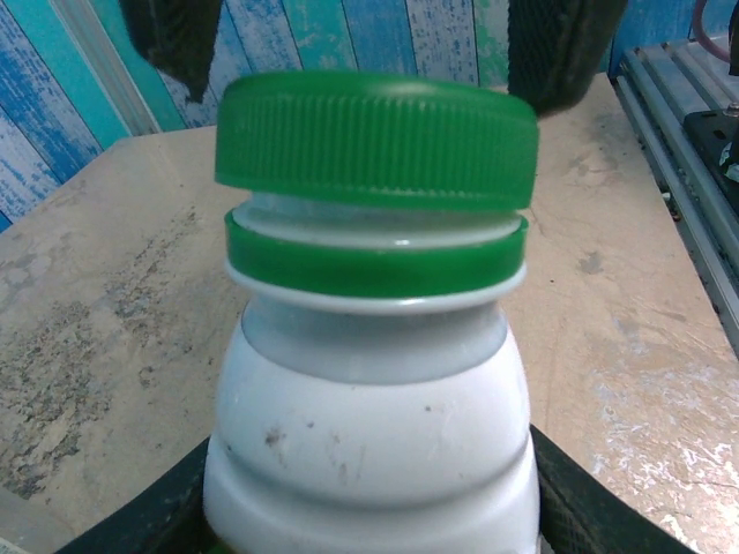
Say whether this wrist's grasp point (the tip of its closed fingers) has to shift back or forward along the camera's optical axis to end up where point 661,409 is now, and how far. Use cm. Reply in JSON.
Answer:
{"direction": "forward", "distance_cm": 12.2}

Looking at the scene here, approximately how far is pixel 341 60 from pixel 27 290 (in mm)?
471

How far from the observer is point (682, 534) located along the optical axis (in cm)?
17.9

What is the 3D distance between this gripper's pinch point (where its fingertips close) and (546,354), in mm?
187

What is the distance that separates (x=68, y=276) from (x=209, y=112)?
0.401 metres

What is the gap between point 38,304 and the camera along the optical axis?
408 mm

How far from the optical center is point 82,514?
0.243 metres

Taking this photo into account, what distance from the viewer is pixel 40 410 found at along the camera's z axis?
308mm

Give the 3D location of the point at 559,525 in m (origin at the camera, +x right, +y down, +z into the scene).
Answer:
(0.025, 0.034, 0.061)

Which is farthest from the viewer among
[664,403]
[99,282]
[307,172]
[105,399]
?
[99,282]

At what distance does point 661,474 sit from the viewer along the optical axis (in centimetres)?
19.6

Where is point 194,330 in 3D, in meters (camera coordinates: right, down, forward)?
(-0.132, 0.040, 0.335)

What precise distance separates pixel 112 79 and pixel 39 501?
2.170 feet

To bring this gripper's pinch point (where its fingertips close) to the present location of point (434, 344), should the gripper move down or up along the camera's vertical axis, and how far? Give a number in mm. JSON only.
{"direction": "up", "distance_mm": 26}

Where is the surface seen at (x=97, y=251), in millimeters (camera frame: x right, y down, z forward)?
(-281, -27, 459)

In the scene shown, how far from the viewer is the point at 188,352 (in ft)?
1.045

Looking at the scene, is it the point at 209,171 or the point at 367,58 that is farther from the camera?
the point at 367,58

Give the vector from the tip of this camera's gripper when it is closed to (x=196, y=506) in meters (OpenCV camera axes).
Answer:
(-0.026, 0.000, -0.031)

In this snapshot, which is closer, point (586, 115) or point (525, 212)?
point (525, 212)

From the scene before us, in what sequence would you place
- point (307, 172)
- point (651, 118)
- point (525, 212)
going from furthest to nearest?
point (651, 118) → point (525, 212) → point (307, 172)

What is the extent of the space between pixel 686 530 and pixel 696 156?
309 mm

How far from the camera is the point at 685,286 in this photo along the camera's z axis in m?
0.268

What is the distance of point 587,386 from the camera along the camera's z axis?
0.235 metres

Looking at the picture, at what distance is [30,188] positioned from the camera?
59.7 centimetres

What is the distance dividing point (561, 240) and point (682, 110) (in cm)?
22.7

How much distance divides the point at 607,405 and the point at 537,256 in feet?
0.391

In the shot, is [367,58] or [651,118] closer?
[651,118]
